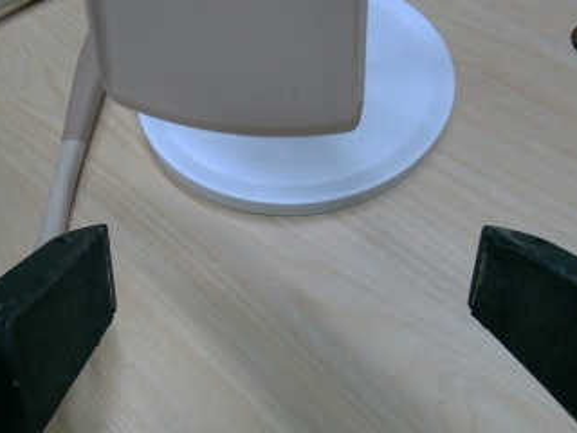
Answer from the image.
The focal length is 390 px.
[INFO] less depth (the spot at pixel [27, 112] vs the blade at [228, 58]): the blade at [228, 58]
[INFO] less depth (the spot at pixel [213, 24] vs the spot at pixel [357, 399]): the spot at pixel [213, 24]
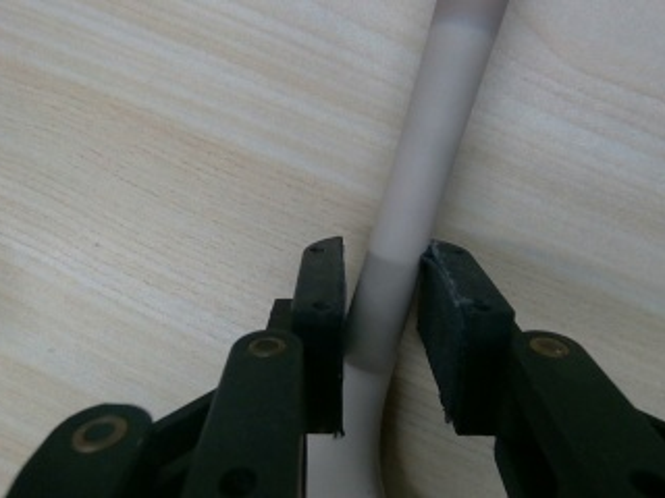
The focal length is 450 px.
[INFO] less depth (the spot at pixel [273, 237] vs the grey handle at [414, 187]): the grey handle at [414, 187]
[INFO] less depth (the spot at pixel [370, 380] vs the spot at pixel [539, 173]): the spot at pixel [370, 380]
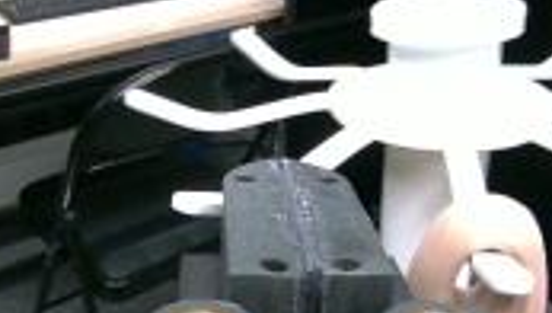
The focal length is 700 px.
[INFO] less depth (the spot at pixel [550, 14] vs the spot at pixel [23, 119]): the spot at pixel [550, 14]
[INFO] less depth (the spot at pixel [544, 14] vs the spot at pixel [355, 289]): the spot at pixel [355, 289]
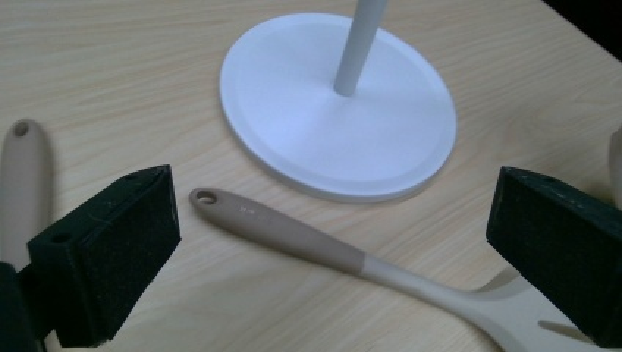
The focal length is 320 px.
[INFO] less depth (the slotted spatula at [294, 236] vs the spot at pixel [195, 122]): the slotted spatula at [294, 236]
[INFO] less depth (the spot at pixel [528, 75] vs the spot at pixel [367, 273]): the spot at pixel [367, 273]
